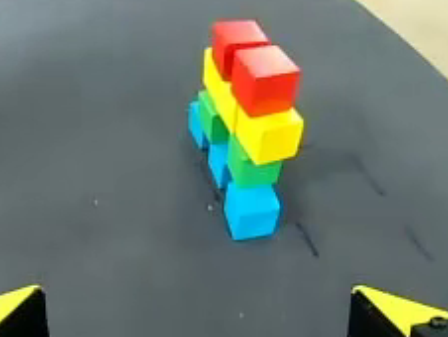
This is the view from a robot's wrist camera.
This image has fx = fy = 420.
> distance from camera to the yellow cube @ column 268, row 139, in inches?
9.9 inches
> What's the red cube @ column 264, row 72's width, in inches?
1.5 inches
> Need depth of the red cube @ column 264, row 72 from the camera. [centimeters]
23.3 centimeters
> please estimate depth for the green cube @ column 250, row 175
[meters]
0.276 meters
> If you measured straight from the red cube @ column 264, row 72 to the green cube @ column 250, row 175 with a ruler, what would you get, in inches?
2.9 inches
